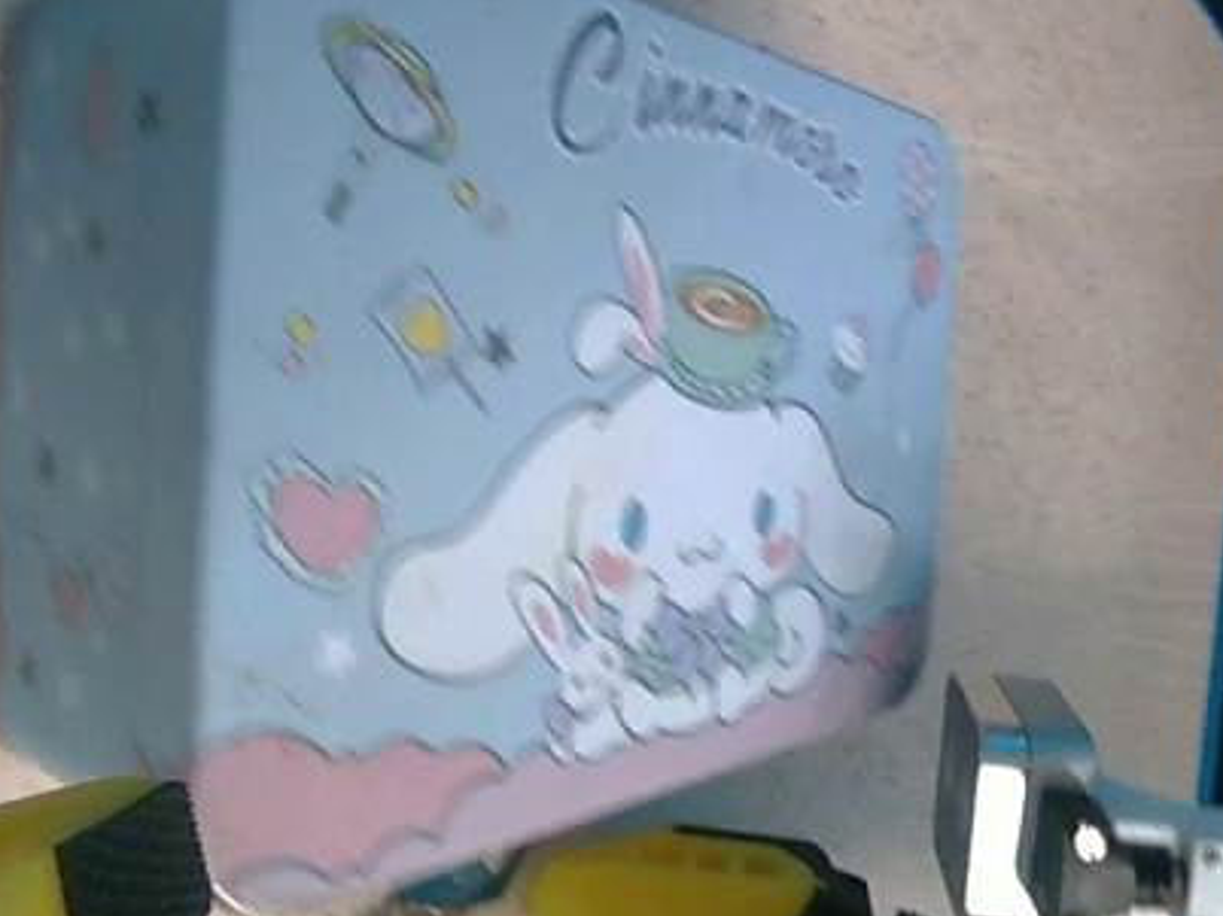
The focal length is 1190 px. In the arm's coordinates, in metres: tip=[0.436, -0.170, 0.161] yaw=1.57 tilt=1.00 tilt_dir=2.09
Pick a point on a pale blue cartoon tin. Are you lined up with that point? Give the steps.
Pale blue cartoon tin: pixel (473, 321)
Where the gripper would land if lowered straight down: (218, 683)
Error right in the image ≈ 0.035 m
Error up in the image ≈ 0.044 m
Image right, in the arm's axes = (cos(yaw), sin(yaw)) = (cos(1.57), sin(1.57)) = (0.001, 1.000)
Image up, in the arm's axes = (-sin(yaw), cos(yaw)) = (-1.000, 0.001)
Move = error right × image right + error up × image up = 0.035 × (0.001, 1.000) + 0.044 × (-1.000, 0.001) = (-0.044, 0.035) m
Goal = tip + move = (0.436, -0.170) + (-0.044, 0.035) = (0.392, -0.135) m
Distance to move = √((-0.044)² + 0.035²) = 0.056 m
Lined up (within 0.02 m)? 0.056 ≥ 0.02, so no
